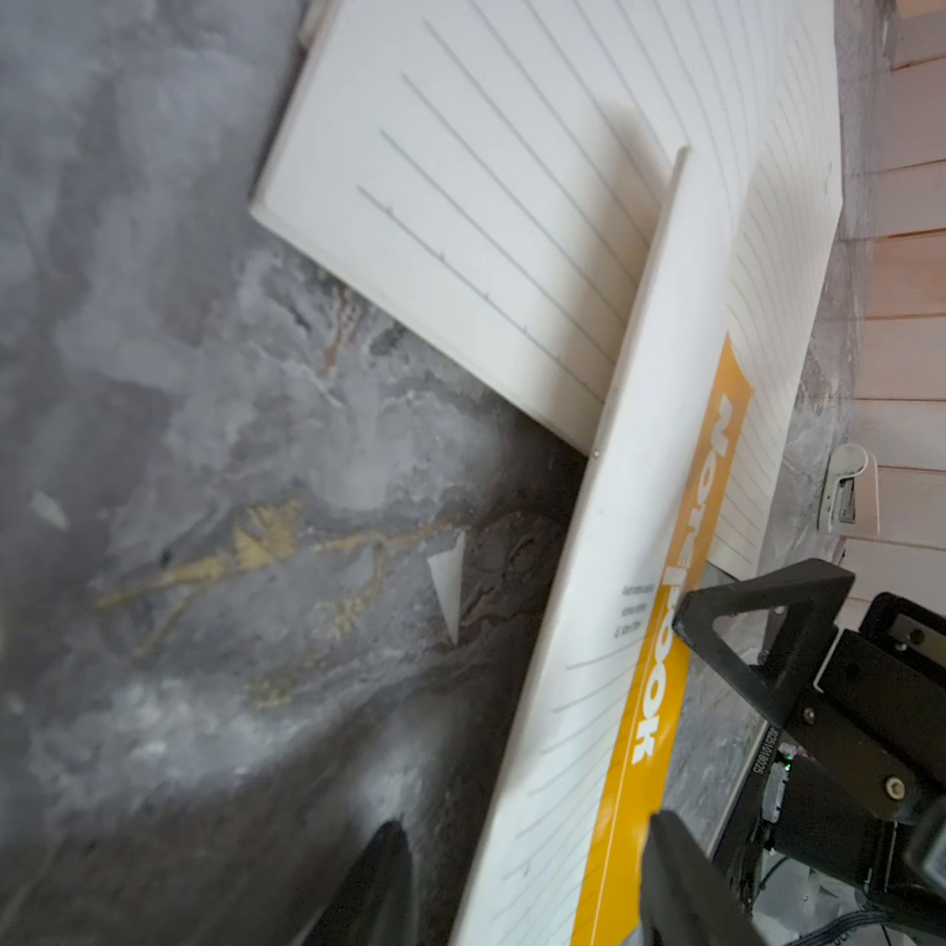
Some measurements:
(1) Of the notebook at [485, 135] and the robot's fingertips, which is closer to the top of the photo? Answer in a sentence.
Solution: The notebook at [485, 135] is nearer the top of the photo than the robot's fingertips.
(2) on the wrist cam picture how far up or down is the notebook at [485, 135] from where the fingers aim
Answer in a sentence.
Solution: In the wrist camera image, the vertical offset of the notebook at [485, 135] from the gripper's pointing line is 9.8 centimetres up.
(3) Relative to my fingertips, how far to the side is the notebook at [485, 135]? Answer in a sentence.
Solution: In the left-right direction, the notebook at [485, 135] is displaced from the claw by 0.7 centimetres to the left.
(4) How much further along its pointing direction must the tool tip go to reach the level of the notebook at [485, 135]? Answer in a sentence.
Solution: The approach-axis offset between the TCP and the notebook at [485, 135] is 4.2 centimetres.
